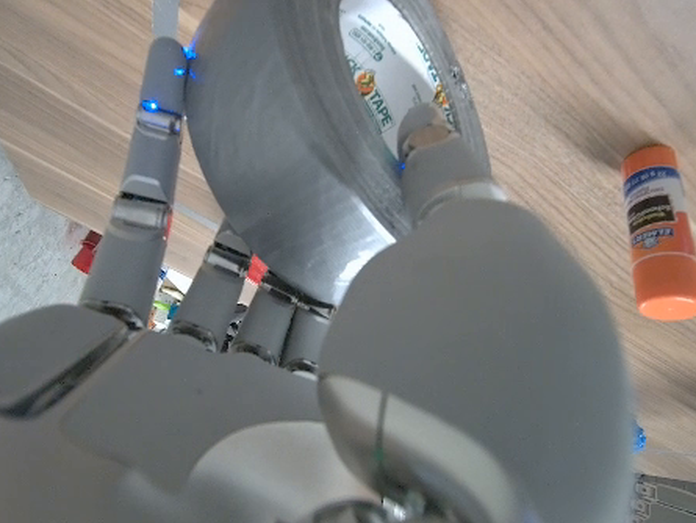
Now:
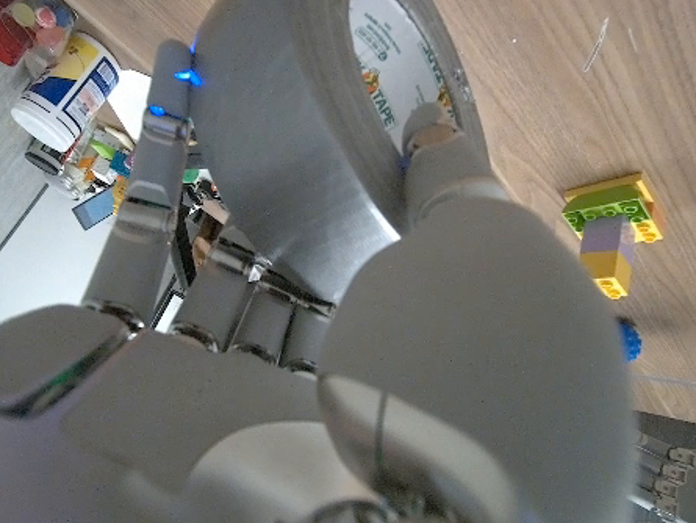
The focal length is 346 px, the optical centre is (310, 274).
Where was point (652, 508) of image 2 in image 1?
out of view
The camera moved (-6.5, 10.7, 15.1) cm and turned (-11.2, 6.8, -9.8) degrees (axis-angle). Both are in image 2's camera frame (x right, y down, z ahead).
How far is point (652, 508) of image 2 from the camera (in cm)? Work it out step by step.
Same point in image 1: out of view, so can't triangulate
Estimated depth ≈ 42.8 cm
